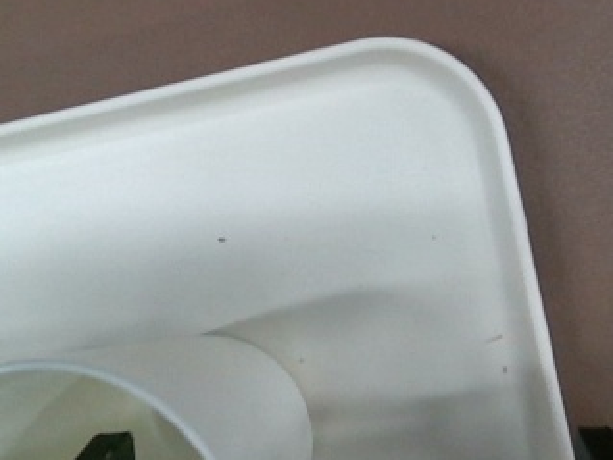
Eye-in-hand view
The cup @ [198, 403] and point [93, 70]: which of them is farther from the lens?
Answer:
point [93, 70]
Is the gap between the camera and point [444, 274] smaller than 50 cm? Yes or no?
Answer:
yes
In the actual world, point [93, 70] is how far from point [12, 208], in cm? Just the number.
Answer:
4.8
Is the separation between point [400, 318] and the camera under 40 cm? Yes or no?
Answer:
yes
